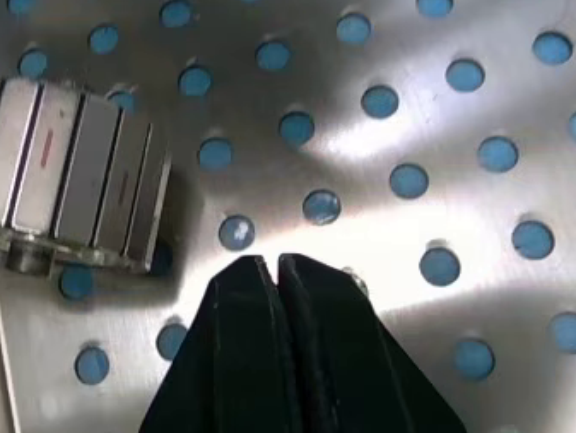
the point at <479, 211> z-depth: 6in
camera-nearest of the point at <260, 177> and the point at <412, 411>: the point at <412, 411>
the point at <460, 47> camera depth: 5in
the point at <168, 204> distance from lens: 5in
dist the point at <183, 286> to the point at <460, 47>: 3in
the point at <183, 286> depth: 5in
